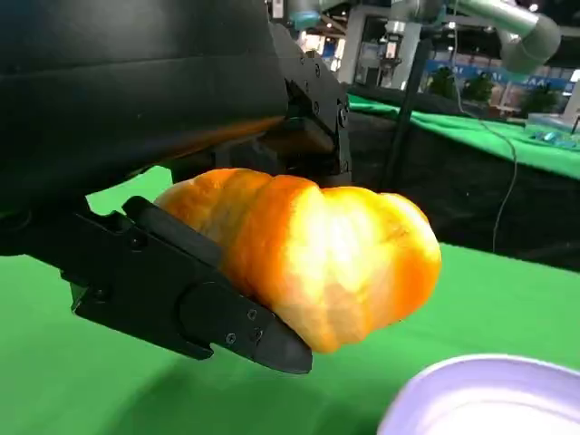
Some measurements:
distance camera the green table at (507, 298)
(A) 31.1 cm
(B) 52.1 cm
(C) 11.1 cm
(D) 18.6 cm
A
What's the camera-distance offset of pixel (111, 355) beyond pixel (408, 416)?
(A) 3.1 cm
(B) 1.6 cm
A
From the camera, how far is pixel (68, 337)?
(A) 9.7 cm
(B) 4.8 cm
(C) 19.8 cm
(D) 2.4 cm
C
Looking at this photo, what's the depth of pixel (526, 404)?
(A) 18.2 cm
(B) 5.5 cm
(C) 12.2 cm
(D) 8.2 cm
A
Need depth of pixel (199, 376) from the camera.
(A) 18.6 cm
(B) 36.5 cm
(C) 9.5 cm
(D) 4.9 cm
A
